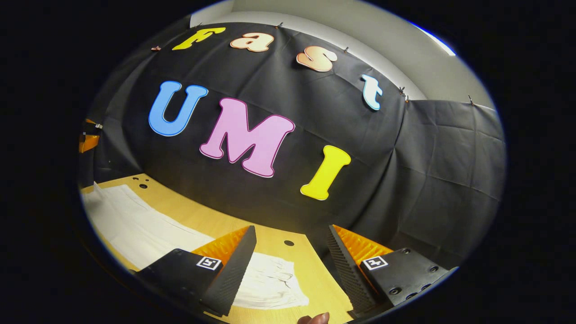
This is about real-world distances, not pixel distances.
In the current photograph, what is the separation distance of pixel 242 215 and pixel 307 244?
0.404m

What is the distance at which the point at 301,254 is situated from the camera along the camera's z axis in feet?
1.870

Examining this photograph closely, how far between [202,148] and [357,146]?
76.2 cm

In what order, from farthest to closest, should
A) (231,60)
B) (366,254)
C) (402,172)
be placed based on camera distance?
(402,172), (231,60), (366,254)

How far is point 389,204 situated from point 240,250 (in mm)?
902

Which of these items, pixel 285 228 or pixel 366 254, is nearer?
pixel 366 254

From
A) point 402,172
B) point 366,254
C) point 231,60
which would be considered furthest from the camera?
point 402,172

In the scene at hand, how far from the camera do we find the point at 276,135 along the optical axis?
63.8 centimetres

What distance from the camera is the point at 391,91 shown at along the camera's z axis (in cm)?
69.4

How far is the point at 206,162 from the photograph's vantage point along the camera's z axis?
0.591 m

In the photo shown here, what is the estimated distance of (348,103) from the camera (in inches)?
26.01

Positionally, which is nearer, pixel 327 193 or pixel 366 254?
pixel 366 254

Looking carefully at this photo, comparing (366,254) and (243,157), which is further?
(243,157)

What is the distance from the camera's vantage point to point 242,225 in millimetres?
667

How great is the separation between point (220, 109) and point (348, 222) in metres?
0.995

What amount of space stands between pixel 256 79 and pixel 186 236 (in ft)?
2.762

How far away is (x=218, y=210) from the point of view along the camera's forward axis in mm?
681

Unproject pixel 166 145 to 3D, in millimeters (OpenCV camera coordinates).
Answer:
(-588, -108, 500)

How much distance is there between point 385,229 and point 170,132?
4.258 ft

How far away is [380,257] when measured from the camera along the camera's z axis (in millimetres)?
60

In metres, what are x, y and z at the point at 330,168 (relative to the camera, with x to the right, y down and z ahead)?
(0.200, 0.014, 0.683)

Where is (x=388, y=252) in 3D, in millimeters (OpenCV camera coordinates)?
(73, 73, 69)

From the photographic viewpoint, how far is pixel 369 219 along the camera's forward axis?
0.704 m
